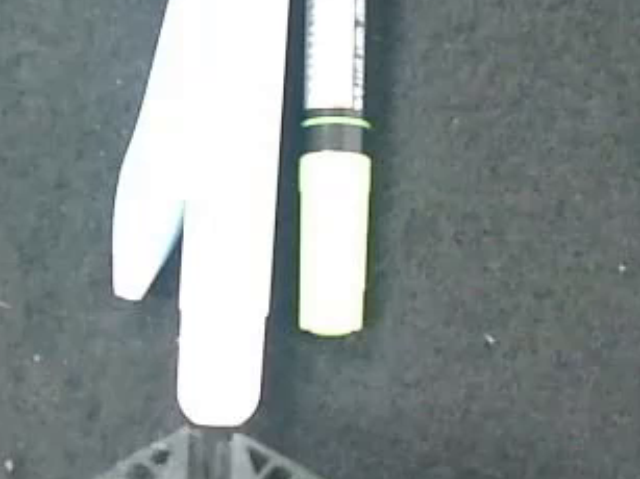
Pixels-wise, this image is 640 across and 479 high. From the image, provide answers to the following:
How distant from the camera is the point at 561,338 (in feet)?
0.47

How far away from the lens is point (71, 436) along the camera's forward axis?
0.14m

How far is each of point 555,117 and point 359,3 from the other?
0.04 m

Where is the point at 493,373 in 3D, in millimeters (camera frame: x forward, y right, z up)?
(143, 26, -20)

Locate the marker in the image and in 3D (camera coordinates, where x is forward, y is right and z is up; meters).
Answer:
[332,146], at (0.140, 0.002, 0.013)

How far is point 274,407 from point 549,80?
66 mm

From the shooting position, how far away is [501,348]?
143 millimetres

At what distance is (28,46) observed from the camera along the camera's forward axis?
150mm

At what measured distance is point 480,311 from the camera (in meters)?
0.14

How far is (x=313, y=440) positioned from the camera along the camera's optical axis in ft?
0.46

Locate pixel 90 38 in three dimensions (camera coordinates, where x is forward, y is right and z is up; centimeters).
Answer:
(15.0, -3.6, 3.1)

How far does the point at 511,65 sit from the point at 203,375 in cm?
6.8

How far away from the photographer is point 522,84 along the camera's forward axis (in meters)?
0.15

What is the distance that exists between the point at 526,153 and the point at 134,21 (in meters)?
0.06

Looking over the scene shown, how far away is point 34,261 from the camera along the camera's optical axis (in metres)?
0.14
